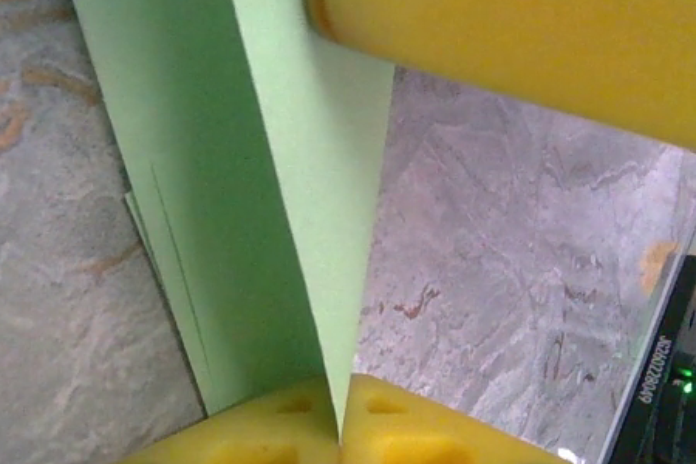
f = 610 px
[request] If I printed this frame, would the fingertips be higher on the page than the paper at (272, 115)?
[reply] no
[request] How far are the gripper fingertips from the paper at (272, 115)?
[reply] 5.4 cm
